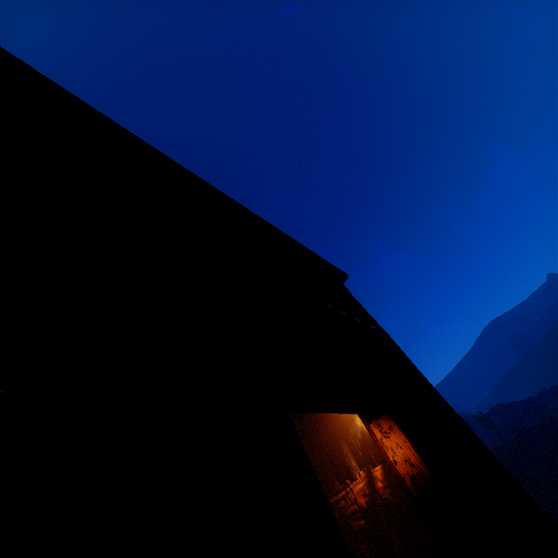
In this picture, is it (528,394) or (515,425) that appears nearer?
(515,425)

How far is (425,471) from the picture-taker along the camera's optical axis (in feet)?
8.02

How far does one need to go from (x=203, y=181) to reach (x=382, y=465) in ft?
20.7

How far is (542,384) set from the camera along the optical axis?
59.1 meters

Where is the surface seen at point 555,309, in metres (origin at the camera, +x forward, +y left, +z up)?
(75.81, -75.22, -8.17)

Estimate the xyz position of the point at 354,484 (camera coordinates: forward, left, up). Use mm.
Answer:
(5688, -1537, -4186)

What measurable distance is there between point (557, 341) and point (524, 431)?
49214 millimetres

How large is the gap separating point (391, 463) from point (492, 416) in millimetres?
49960

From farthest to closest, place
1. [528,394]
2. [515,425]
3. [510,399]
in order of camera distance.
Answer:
1. [510,399]
2. [528,394]
3. [515,425]

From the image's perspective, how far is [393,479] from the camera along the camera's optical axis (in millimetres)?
5254

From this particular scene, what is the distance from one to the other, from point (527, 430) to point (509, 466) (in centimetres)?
711

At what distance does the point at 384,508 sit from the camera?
205 inches

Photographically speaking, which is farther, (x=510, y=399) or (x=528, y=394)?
(x=510, y=399)

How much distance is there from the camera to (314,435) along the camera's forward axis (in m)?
6.65

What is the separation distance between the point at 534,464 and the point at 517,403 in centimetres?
2202

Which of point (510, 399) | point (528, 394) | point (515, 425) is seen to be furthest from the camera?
point (510, 399)

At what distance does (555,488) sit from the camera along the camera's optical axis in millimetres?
17203

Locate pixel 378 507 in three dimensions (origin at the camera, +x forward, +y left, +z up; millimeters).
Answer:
(5277, -1888, -4329)

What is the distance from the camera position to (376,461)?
18.3 ft

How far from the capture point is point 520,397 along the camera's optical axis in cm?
6331

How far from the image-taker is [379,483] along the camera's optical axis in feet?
17.7

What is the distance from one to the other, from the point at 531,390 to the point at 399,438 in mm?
82939
